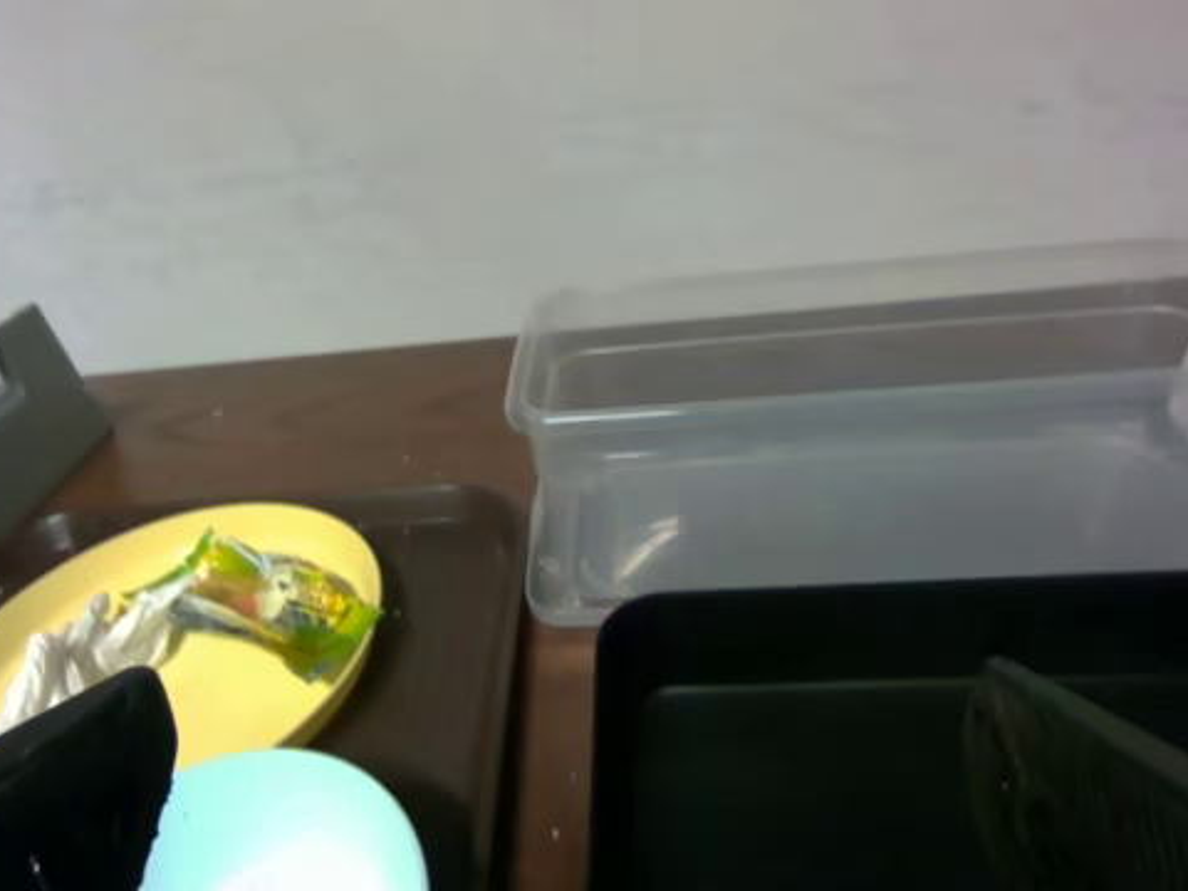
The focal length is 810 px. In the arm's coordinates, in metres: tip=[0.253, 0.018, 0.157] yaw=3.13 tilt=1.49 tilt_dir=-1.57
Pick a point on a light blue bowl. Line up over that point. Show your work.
Light blue bowl: pixel (280, 820)
Going straight down, the gripper lands: below the image
Offset right in the image ≈ -0.104 m
Offset up in the image ≈ 0.092 m
Image right, in the arm's axes = (cos(yaw), sin(yaw)) = (cos(3.13), sin(3.13)) = (-1.000, 0.012)
Image up, in the arm's axes = (-sin(yaw), cos(yaw)) = (-0.012, -1.000)
Move = offset right × image right + offset up × image up = -0.104 × (-1.000, 0.012) + 0.092 × (-0.012, -1.000) = (0.103, -0.093) m
Target = tip + move = (0.253, 0.018) + (0.103, -0.093) = (0.356, -0.075) m
Distance to move = √(0.103² + (-0.093)²) = 0.139 m
Lined up before the move (within 0.02 m)? 0.139 ≥ 0.02, so no
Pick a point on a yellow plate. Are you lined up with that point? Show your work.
Yellow plate: pixel (248, 706)
Going straight down, the gripper lands: below the image
Offset right in the image ≈ -0.144 m
Offset up in the image ≈ 0.160 m
Image right, in the arm's axes = (cos(yaw), sin(yaw)) = (cos(3.13), sin(3.13)) = (-1.000, 0.012)
Image up, in the arm's axes = (-sin(yaw), cos(yaw)) = (-0.012, -1.000)
Move = offset right × image right + offset up × image up = -0.144 × (-1.000, 0.012) + 0.160 × (-0.012, -1.000) = (0.142, -0.162) m
Target = tip + move = (0.253, 0.018) + (0.142, -0.162) = (0.395, -0.144) m
Distance to move = √(0.142² + (-0.162)²) = 0.215 m
Lined up (within 0.02 m)? 0.215 ≥ 0.02, so no
